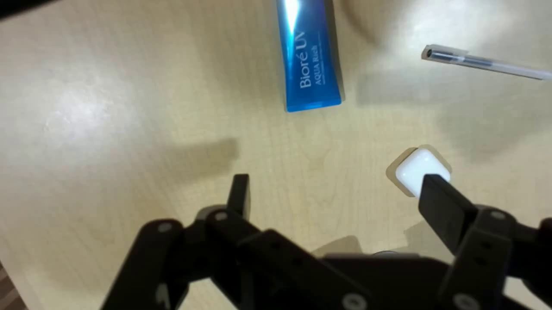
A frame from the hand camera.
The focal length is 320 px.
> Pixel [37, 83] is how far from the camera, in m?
Approx. 0.300 m.
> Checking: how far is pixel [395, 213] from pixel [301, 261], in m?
Approx. 0.311 m.
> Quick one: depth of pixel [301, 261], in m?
Approx. 0.085 m.
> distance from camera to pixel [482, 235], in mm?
Approx. 97 mm.
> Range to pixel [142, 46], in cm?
Approx. 29.6 cm.
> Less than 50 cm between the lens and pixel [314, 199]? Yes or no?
Yes.
